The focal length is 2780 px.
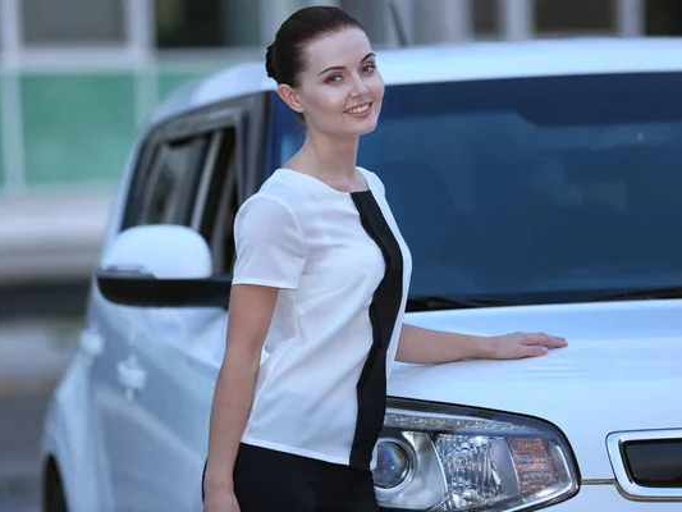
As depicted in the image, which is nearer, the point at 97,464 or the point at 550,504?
the point at 550,504

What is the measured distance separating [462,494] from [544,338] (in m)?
0.44

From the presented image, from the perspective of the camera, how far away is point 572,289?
18.5 ft

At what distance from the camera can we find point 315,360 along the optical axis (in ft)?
14.4

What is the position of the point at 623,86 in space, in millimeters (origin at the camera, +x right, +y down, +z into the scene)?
(652, -391, 6405)

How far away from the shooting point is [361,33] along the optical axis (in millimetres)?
4558

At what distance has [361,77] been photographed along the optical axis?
4521 millimetres

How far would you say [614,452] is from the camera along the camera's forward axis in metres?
4.33

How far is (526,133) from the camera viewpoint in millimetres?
6277

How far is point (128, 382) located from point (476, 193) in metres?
1.03

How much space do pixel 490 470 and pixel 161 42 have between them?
72.6 ft

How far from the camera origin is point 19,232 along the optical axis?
25.3 metres

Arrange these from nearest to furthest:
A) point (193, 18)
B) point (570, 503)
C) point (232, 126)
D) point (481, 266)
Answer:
point (570, 503) → point (481, 266) → point (232, 126) → point (193, 18)

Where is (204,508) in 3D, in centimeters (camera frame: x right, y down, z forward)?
(-22, 40, 442)

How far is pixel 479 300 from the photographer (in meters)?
5.58

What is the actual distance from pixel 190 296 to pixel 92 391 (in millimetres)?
1524

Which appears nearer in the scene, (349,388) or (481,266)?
(349,388)

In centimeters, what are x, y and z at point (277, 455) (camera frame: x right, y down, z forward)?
(-10, 31, 436)

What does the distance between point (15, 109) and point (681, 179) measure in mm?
19658

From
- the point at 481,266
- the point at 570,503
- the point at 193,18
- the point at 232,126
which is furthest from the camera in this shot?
the point at 193,18

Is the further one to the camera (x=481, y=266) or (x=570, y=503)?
(x=481, y=266)

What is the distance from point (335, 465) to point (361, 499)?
0.27 feet

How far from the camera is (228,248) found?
22.9 feet
